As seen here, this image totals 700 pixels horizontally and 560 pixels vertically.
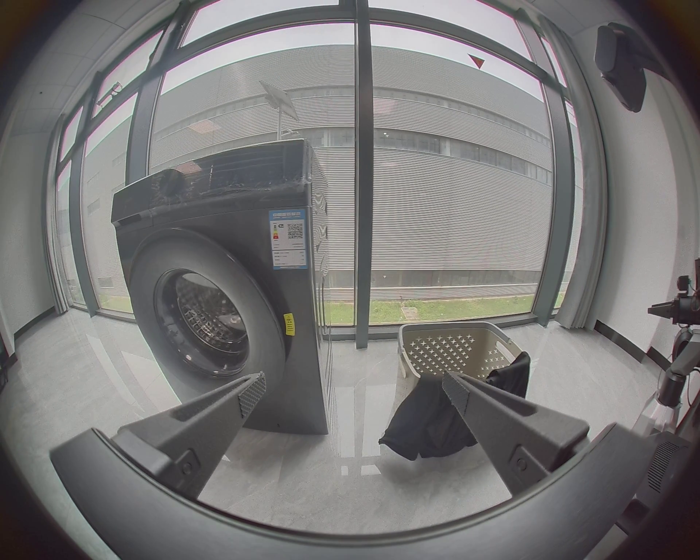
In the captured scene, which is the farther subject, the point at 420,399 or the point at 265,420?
the point at 265,420

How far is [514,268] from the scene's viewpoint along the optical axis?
1068mm

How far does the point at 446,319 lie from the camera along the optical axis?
1162 mm

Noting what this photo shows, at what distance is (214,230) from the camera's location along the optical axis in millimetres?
312

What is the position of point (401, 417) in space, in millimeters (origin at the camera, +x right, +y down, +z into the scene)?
(133, 350, 406)

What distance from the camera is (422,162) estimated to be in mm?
858

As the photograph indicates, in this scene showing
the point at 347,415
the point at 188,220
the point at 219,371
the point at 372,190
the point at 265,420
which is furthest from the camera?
the point at 372,190

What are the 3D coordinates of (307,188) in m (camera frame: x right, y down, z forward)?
(-0.072, -0.159, 0.305)

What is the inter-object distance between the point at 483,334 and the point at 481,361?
0.110 m

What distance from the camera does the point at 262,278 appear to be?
13.75 inches

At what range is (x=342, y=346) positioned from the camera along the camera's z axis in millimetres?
1045

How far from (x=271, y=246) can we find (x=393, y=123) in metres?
0.924

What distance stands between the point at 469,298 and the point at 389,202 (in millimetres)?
811

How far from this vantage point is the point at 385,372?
846mm

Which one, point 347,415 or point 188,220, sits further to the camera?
point 347,415

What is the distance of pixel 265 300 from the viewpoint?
32.0cm

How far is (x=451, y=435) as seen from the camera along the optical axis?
37.3 centimetres

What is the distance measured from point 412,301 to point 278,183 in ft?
3.312

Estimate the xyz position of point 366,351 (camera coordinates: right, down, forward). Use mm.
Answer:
(96, 394, 1002)

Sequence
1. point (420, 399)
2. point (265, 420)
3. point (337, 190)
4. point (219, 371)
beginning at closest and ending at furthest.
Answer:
point (420, 399), point (219, 371), point (265, 420), point (337, 190)

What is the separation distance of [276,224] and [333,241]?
654 millimetres

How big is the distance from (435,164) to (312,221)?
895mm

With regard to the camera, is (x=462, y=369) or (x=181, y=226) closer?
(x=181, y=226)
